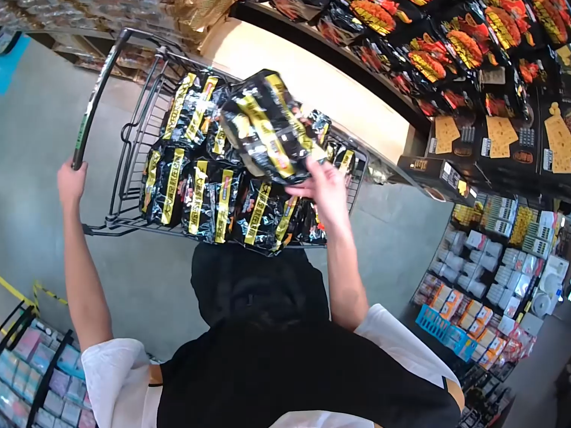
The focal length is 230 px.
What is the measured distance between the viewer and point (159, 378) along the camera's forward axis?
21.8cm

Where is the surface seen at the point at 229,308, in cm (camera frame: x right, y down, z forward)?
(-10.8, 18.6, 42.0)

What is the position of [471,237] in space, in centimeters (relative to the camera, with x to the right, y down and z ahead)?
(179.9, 23.8, 169.8)

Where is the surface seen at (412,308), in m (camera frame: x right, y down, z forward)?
(1.364, 1.016, 2.074)

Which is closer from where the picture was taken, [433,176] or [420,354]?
[420,354]

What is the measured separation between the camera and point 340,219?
38.3 centimetres

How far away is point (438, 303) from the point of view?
69.37 inches

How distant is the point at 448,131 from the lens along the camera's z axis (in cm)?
60.9

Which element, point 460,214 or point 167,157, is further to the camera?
point 460,214

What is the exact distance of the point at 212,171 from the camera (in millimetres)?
527

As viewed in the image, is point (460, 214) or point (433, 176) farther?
point (460, 214)

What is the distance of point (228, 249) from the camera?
0.596m

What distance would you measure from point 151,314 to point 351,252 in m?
1.234

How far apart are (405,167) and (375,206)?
89.1 cm

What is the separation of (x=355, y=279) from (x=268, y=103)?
345mm

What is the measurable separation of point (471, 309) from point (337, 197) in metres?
2.078

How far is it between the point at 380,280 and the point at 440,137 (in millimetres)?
1494

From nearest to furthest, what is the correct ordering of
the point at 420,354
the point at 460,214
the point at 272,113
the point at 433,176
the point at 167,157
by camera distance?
the point at 420,354 → the point at 272,113 → the point at 167,157 → the point at 433,176 → the point at 460,214

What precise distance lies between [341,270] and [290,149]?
0.758 feet

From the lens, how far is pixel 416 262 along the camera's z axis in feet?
6.507

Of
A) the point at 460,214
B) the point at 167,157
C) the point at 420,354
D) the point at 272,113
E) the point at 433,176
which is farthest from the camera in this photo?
the point at 460,214

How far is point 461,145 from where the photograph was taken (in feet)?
1.820

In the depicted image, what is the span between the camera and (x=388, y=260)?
1.789 meters
